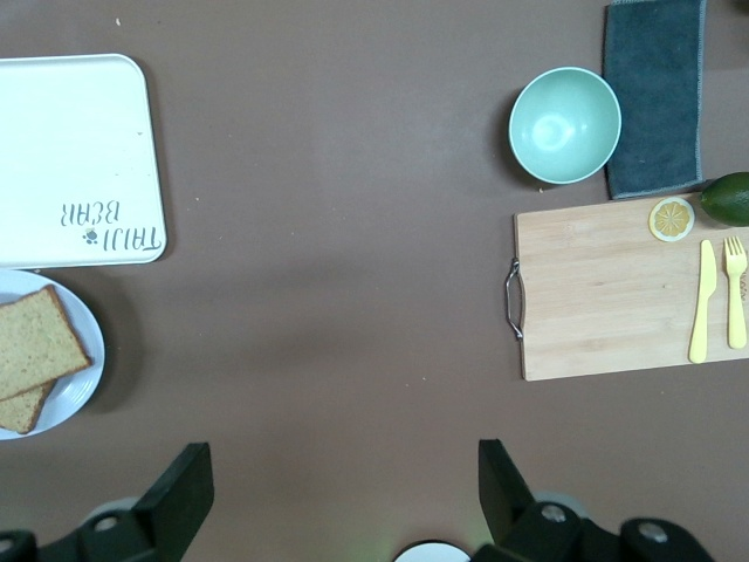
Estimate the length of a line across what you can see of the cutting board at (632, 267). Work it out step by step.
Actual span ≈ 23.3 cm
Opposite edges: (626, 202), (643, 367)
Span in the image = √((643 - 626)² + (367 - 202)²) = 166 px
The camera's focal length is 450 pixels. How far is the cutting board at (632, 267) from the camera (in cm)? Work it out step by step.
Depth = focal length × actual span / span in the image = 450 × 23.3 / 166 = 63.2 cm
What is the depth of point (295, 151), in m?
0.59
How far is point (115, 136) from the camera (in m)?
0.59
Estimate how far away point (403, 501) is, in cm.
68.1
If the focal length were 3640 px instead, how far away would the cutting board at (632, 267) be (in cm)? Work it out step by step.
Depth = focal length × actual span / span in the image = 3640 × 23.3 / 166 = 510.9 cm
